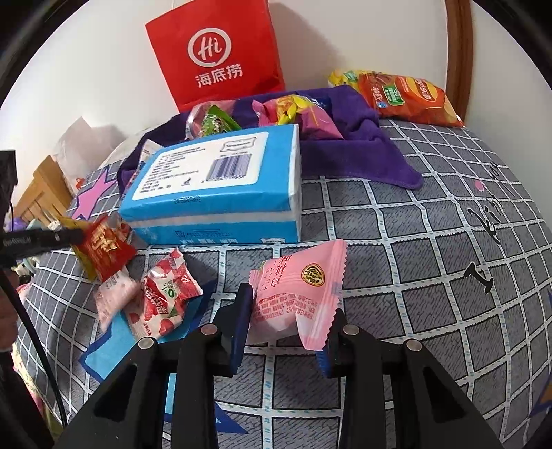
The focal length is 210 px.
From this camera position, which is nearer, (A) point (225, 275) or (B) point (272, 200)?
(B) point (272, 200)

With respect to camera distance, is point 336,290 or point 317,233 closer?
point 336,290

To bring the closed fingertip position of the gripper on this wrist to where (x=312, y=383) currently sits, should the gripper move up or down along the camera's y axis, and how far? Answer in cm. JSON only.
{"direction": "down", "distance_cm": 4.6}

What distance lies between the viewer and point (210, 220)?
5.76 inches

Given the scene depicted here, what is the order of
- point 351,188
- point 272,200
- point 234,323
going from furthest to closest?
point 351,188
point 272,200
point 234,323

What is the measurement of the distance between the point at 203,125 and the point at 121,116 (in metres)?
0.487

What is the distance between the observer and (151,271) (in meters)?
0.148

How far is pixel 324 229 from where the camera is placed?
0.166m

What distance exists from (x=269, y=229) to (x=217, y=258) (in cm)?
4.9

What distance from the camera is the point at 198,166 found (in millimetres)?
147

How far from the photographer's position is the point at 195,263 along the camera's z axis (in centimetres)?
16.2

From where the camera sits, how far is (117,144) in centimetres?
50.2

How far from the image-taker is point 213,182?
133 millimetres

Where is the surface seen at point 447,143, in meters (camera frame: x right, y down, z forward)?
(0.253, -0.139, 0.224)

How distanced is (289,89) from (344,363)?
0.536 m

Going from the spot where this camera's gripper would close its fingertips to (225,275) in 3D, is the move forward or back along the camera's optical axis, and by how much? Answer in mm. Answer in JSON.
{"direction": "forward", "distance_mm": 24}

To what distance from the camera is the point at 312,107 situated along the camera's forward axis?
198 mm

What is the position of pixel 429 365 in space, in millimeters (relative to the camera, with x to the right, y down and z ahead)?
(52, 45, 49)

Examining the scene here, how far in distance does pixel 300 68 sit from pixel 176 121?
0.305m

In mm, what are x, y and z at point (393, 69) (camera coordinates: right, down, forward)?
(282, -411, 351)

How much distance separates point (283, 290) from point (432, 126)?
0.364 metres

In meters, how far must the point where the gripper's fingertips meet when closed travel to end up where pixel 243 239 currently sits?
0.054

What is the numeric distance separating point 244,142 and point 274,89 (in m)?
0.274

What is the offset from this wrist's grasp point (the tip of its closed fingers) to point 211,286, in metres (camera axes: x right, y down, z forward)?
(-0.052, 0.002, 0.021)

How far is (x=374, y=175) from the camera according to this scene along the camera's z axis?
19.0 cm

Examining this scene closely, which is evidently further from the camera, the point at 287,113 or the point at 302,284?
the point at 287,113

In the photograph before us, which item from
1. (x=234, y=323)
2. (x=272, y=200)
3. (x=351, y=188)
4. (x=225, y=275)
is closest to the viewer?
(x=234, y=323)
